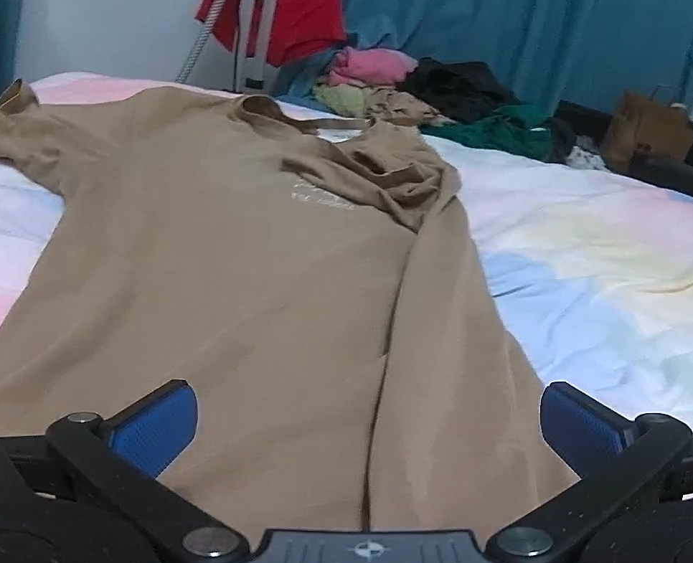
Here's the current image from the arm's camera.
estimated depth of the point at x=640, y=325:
0.463 m.
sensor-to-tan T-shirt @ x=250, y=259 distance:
0.401 m.
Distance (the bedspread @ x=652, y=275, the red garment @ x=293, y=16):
1.148 m.
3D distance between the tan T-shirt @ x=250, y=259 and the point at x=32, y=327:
0.174 m.
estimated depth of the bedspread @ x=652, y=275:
0.571 m.
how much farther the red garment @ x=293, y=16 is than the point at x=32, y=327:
1.040 m.
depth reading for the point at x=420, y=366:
0.332 m.
